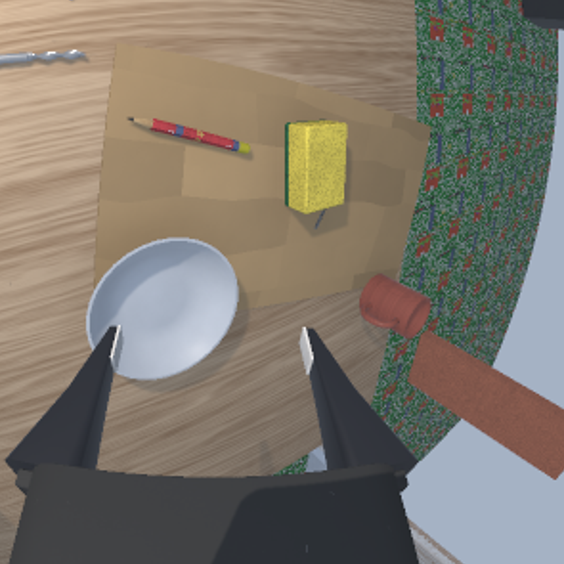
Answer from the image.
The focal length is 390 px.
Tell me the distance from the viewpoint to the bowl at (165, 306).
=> 37.9cm.
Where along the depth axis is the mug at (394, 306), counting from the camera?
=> 56.0cm.
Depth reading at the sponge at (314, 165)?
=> 38.0cm.
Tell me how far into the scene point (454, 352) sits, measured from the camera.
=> 233.8cm.
